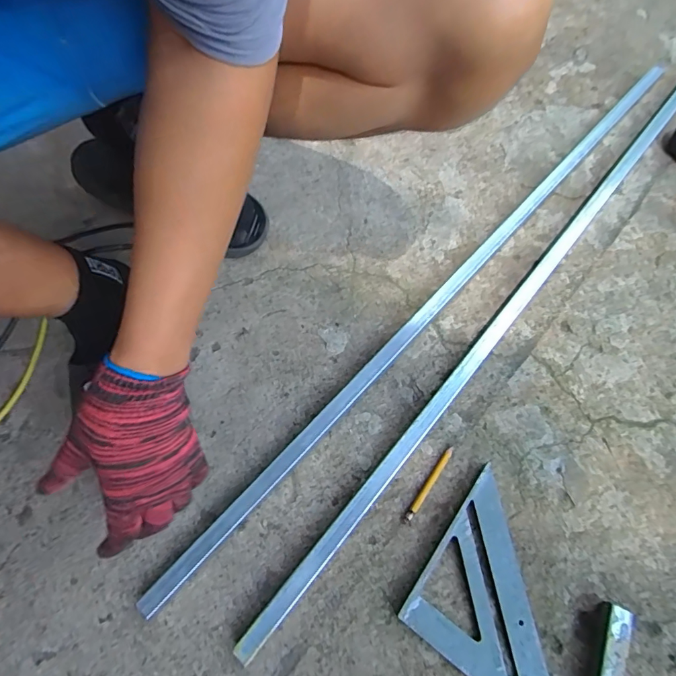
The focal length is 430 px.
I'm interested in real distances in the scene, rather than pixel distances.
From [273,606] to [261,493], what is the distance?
0.106m

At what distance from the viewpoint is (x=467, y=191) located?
0.649 meters

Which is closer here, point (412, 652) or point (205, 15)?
point (205, 15)

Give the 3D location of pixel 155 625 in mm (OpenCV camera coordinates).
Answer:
(-181, 286, 426)

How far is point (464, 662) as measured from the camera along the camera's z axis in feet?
1.305

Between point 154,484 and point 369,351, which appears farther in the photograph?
point 369,351

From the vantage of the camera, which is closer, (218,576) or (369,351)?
(218,576)

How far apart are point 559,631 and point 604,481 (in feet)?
0.520

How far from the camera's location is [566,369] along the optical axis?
52.5 cm

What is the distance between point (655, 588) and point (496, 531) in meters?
0.160

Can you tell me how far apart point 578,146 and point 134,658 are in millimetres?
858

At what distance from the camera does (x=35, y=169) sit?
688 millimetres

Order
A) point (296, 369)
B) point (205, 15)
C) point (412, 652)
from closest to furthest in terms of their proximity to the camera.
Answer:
point (205, 15) → point (412, 652) → point (296, 369)

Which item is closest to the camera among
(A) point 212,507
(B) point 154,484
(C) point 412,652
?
(B) point 154,484

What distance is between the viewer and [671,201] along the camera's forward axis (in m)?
0.632

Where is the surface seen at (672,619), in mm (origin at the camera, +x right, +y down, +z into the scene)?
(324, 272, 411)

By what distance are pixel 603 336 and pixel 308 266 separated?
1.290ft

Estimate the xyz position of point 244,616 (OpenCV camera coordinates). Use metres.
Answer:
(-0.093, 0.277, 0.427)

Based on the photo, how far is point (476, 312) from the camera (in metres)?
0.565

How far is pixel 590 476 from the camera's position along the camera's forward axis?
0.470 m

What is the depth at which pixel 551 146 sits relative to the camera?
2.213 feet

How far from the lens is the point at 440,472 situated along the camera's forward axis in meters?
0.477

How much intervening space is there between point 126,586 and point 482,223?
0.627 meters
